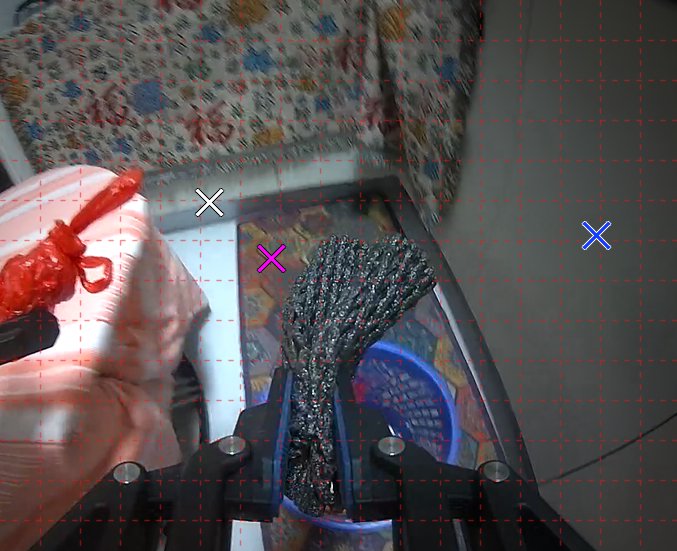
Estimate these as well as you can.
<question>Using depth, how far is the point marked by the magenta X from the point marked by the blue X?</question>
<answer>78cm</answer>
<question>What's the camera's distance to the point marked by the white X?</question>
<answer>95cm</answer>
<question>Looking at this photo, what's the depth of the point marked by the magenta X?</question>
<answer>93cm</answer>
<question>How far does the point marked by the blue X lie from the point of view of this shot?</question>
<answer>32cm</answer>
